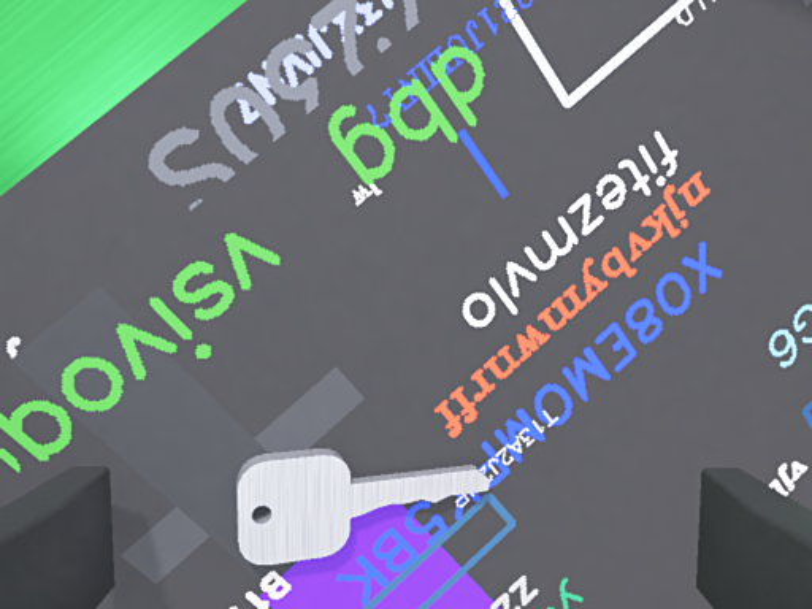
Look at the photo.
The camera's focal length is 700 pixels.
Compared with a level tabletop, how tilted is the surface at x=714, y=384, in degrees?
approximately 0°
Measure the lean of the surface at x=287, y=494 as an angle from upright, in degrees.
approximately 90°
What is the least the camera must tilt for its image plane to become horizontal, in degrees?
approximately 21°
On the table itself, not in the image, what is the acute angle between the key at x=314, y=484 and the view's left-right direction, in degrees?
approximately 2°
